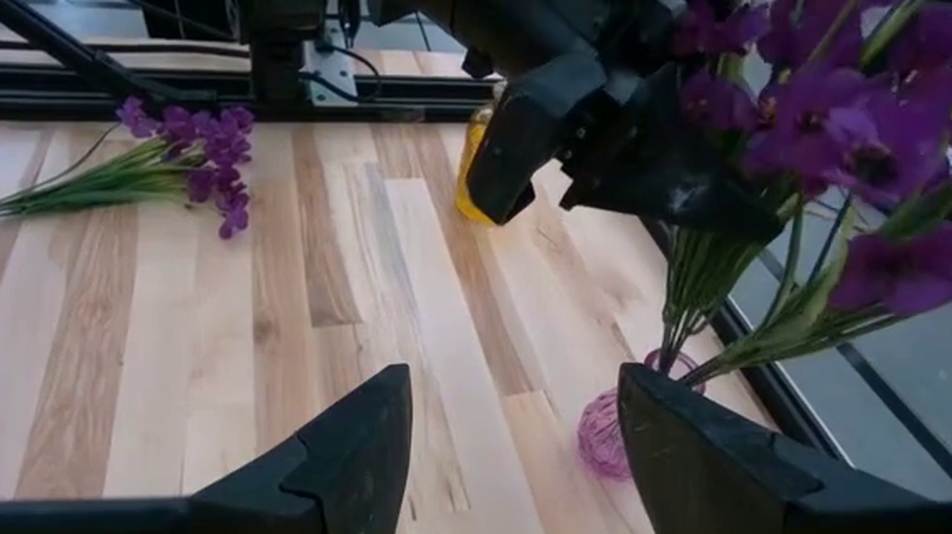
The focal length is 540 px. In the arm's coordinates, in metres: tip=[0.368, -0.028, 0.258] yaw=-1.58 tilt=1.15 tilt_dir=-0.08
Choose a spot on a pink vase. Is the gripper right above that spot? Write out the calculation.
Pink vase: at (599, 438)
Where the gripper would land: below the picture
Gap right in the picture ≈ 0.115 m
Gap up in the picture ≈ 0.121 m
Picture right, in the arm's axes = (cos(yaw), sin(yaw)) = (cos(-1.58), sin(-1.58)) = (-0.009, -1.000)
Picture up, in the arm's axes = (-sin(yaw), cos(yaw)) = (1.000, -0.009)
Move = gap right × picture right + gap up × picture up = 0.115 × (-0.009, -1.000) + 0.121 × (1.000, -0.009) = (0.120, -0.116) m
New position = tip + move = (0.368, -0.028) + (0.120, -0.116) = (0.488, -0.144) m
Length of the move = √(0.120² + (-0.116)²) = 0.167 m
Lined up (within 0.02 m)? 0.167 ≥ 0.02, so no
